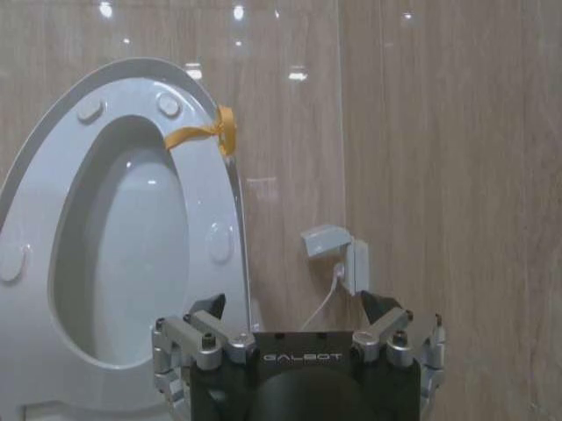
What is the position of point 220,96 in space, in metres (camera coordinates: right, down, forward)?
(-0.170, -0.240, 0.770)

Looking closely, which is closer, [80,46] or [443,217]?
[443,217]

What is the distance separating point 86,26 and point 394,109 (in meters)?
0.788

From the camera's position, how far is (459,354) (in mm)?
372

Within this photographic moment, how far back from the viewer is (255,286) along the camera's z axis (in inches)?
29.42

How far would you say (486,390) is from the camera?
1.081 ft

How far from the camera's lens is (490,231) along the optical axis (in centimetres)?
32.4

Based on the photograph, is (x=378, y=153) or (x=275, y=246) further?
(x=275, y=246)

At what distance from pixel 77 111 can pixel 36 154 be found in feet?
0.262

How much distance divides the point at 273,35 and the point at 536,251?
2.351ft

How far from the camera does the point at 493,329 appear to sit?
0.321 meters

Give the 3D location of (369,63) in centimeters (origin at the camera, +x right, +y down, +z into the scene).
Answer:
(19.8, -26.1, 65.0)

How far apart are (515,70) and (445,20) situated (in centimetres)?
14.0

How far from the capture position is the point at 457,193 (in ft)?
1.238

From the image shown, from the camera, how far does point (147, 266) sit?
48.5 cm

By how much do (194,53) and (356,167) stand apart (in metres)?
0.493

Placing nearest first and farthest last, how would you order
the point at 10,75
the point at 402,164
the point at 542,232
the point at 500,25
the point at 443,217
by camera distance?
the point at 542,232 → the point at 500,25 → the point at 443,217 → the point at 402,164 → the point at 10,75

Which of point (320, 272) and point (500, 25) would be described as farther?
point (320, 272)

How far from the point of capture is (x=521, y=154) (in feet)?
0.939

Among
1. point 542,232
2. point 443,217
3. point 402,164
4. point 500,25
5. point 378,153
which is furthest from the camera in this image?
point 378,153

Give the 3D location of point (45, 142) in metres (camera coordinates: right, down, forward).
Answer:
(-0.387, -0.088, 0.456)

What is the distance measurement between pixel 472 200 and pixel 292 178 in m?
0.471

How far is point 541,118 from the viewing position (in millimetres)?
266
